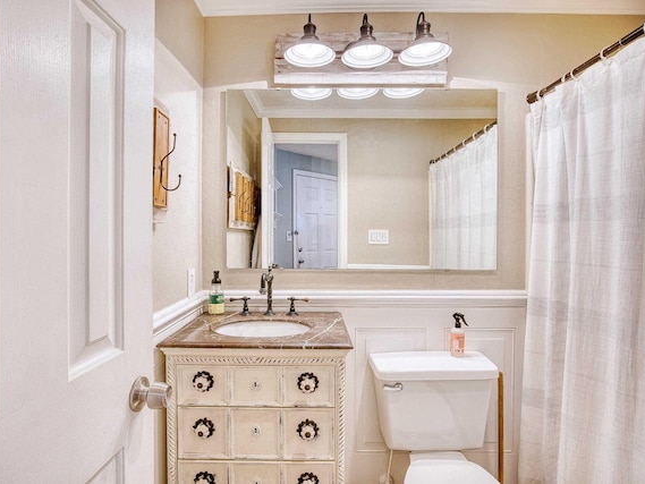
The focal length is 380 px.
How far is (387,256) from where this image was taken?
1875mm

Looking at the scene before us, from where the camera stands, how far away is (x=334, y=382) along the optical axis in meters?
1.36

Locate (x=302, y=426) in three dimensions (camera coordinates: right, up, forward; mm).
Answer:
(-72, -650, 1349)

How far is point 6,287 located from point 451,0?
2.08m

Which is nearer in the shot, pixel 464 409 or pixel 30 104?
pixel 30 104

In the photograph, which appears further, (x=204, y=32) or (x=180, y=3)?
(x=204, y=32)

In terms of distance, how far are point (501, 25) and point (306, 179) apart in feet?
3.94

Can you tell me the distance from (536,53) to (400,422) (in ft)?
5.95

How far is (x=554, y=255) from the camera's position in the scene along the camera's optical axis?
157 cm

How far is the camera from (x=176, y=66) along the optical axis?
59.9 inches

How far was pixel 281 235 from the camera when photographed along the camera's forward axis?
1876 mm

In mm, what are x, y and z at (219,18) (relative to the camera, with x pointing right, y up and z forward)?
(-500, 1080, 1853)

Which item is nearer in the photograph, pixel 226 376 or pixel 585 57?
pixel 226 376

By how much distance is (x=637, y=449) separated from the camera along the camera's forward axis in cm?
118

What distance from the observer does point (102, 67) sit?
0.59m

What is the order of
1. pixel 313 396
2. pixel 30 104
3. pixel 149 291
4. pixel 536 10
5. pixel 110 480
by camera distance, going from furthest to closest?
pixel 536 10, pixel 313 396, pixel 149 291, pixel 110 480, pixel 30 104

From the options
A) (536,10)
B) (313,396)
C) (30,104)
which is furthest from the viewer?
(536,10)

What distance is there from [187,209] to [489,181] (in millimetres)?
1427

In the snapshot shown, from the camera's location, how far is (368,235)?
187cm

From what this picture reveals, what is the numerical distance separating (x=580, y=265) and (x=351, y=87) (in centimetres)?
124

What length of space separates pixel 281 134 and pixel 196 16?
647mm

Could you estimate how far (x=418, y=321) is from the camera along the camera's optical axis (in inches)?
72.7

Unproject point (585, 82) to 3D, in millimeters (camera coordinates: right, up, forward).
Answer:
(985, 599, 1442)
